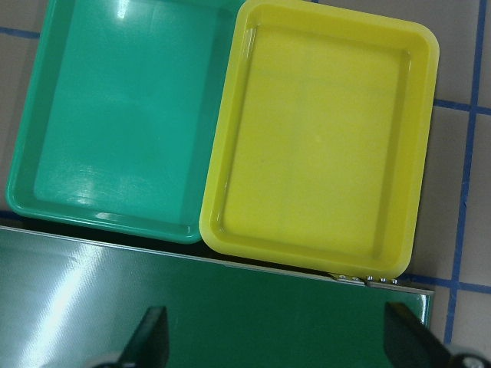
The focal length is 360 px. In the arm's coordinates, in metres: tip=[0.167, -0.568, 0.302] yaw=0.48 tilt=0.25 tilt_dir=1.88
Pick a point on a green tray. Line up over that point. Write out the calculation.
Green tray: at (115, 141)
Spot straight below the gripper: (250, 265)
Gap right in the picture ≈ -0.169 m
Gap up in the picture ≈ 0.157 m
Picture right, in the arm's axes = (cos(yaw), sin(yaw)) = (cos(0.48), sin(0.48)) = (0.887, 0.462)
Picture up, in the arm's axes = (-sin(yaw), cos(yaw)) = (-0.462, 0.887)
Move = gap right × picture right + gap up × picture up = -0.169 × (0.887, 0.462) + 0.157 × (-0.462, 0.887) = (-0.222, 0.061) m
Target = tip + move = (0.167, -0.568) + (-0.222, 0.061) = (-0.055, -0.507) m
Distance to move = √((-0.222)² + 0.061²) = 0.230 m
Already lined up (within 0.02 m)? 0.230 ≥ 0.02, so no
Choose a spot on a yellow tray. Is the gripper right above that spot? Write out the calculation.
Yellow tray: at (317, 162)
Spot straight below the gripper: (250, 265)
Gap right in the picture ≈ 0.093 m
Gap up in the picture ≈ 0.124 m
Picture right, in the arm's axes = (cos(yaw), sin(yaw)) = (cos(0.48), sin(0.48)) = (0.887, 0.462)
Picture up, in the arm's axes = (-sin(yaw), cos(yaw)) = (-0.462, 0.887)
Move = gap right × picture right + gap up × picture up = 0.093 × (0.887, 0.462) + 0.124 × (-0.462, 0.887) = (0.025, 0.153) m
Target = tip + move = (0.167, -0.568) + (0.025, 0.153) = (0.192, -0.415) m
Distance to move = √(0.025² + 0.153²) = 0.155 m
Lined up (within 0.02 m)? 0.155 ≥ 0.02, so no
